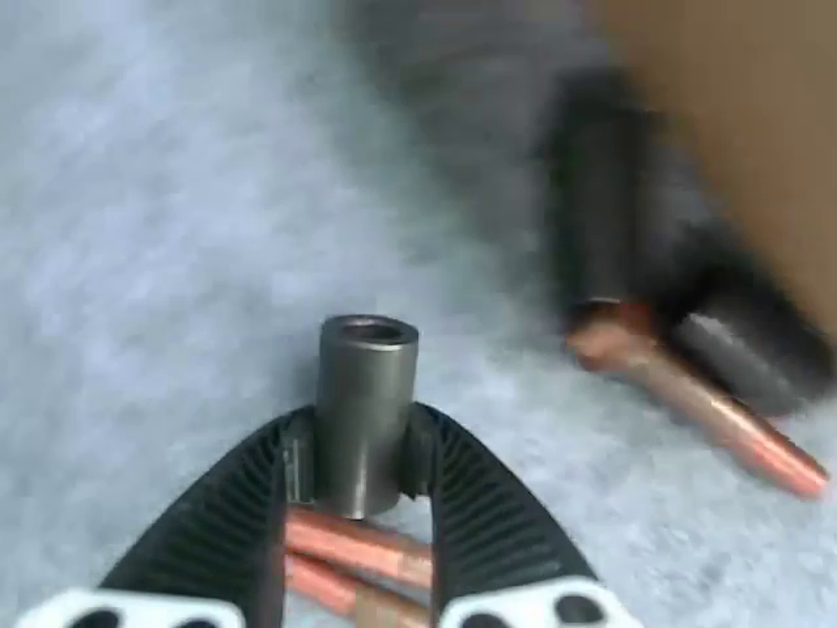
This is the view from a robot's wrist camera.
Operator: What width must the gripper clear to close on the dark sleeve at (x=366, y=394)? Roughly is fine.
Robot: 2 cm.
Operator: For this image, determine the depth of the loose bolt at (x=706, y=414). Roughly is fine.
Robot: 13 cm.
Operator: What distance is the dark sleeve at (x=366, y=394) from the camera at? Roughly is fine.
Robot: 11 cm.
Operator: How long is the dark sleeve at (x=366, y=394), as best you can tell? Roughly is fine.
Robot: 4 cm.
